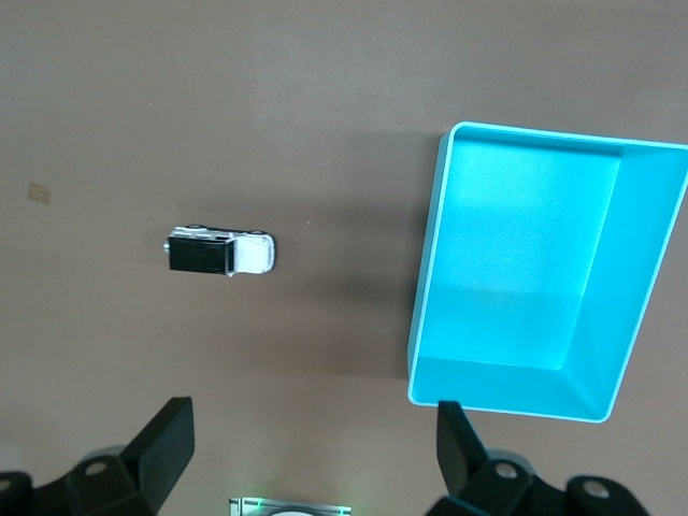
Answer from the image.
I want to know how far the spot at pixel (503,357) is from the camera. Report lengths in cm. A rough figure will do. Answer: 58 centimetres
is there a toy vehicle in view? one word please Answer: yes
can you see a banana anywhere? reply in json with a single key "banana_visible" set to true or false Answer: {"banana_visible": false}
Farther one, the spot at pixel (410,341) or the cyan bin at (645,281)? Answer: the spot at pixel (410,341)
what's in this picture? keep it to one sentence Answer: a small white and black toy car sits on a plain grayish-brown surface next to an empty bright blue bin, with black gripper fingers at the bottom edge.
